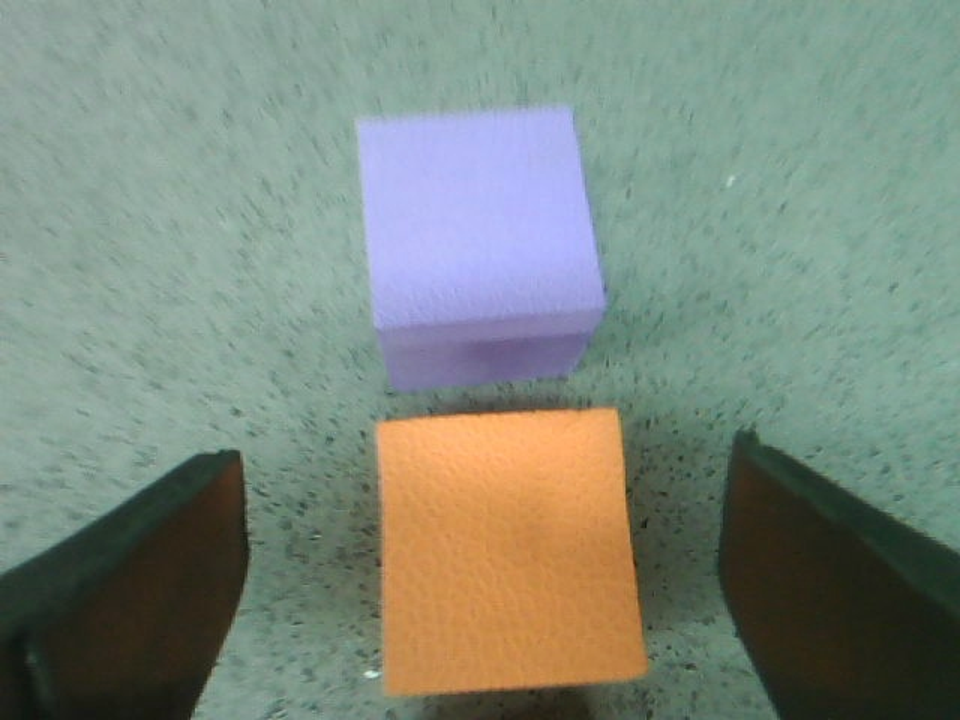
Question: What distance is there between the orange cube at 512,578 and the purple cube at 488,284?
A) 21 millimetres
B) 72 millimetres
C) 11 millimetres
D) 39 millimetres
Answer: B

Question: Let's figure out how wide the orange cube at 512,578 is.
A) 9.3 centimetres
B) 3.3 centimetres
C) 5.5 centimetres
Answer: C

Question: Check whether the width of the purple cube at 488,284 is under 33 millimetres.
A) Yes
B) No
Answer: B

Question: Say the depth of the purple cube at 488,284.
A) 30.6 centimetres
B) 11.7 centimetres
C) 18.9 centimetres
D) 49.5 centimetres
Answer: C

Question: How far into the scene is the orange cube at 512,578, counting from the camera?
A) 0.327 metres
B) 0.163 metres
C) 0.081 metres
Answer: B

